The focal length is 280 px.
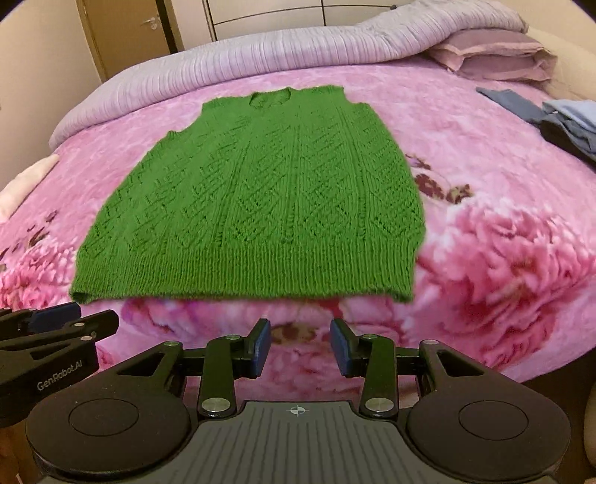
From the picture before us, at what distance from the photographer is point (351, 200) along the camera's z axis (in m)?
0.25

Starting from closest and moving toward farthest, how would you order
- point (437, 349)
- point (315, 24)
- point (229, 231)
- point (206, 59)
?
point (437, 349) < point (229, 231) < point (206, 59) < point (315, 24)

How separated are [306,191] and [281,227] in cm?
5.4

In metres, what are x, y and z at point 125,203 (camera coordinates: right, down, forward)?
(-0.232, -0.077, 0.321)

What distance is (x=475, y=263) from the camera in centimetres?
20.3

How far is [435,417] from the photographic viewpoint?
50 mm

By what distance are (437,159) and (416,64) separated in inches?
27.10

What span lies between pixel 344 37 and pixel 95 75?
2316mm

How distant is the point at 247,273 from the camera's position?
0.731 ft

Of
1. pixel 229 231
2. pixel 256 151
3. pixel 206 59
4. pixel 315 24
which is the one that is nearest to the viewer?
pixel 229 231

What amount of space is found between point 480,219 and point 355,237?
0.13 metres

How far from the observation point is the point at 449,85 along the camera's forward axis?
1.814 ft

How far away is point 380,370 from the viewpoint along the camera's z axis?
0.241 feet

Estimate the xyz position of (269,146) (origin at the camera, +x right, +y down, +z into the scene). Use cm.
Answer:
(-3.5, -15.1, 35.0)

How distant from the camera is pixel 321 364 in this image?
0.23m

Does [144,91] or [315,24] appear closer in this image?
[144,91]

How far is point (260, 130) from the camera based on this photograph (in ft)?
1.29

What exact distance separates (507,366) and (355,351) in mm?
341

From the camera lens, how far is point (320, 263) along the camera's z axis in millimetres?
216

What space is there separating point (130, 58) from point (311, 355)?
2559 millimetres

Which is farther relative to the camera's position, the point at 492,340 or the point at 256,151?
the point at 256,151

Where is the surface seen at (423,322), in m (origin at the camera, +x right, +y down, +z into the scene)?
(0.107, 0.052, 0.214)

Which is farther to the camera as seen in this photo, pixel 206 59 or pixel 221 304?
pixel 206 59
